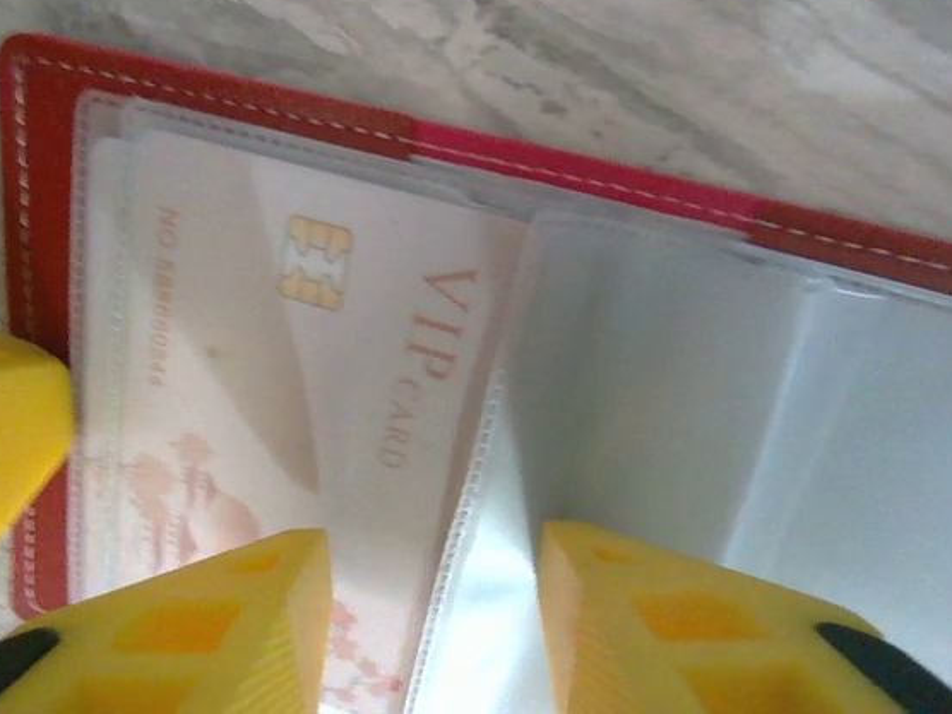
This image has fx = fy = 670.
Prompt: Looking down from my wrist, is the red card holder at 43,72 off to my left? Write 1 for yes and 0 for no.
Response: 1

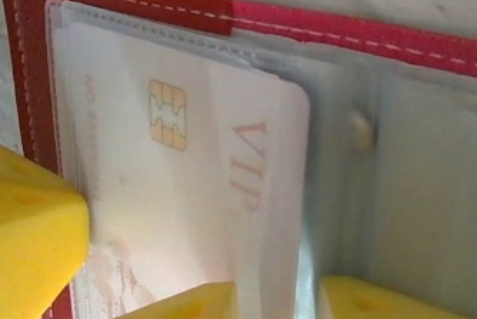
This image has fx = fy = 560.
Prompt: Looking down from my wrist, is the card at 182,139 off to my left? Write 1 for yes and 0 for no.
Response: 1

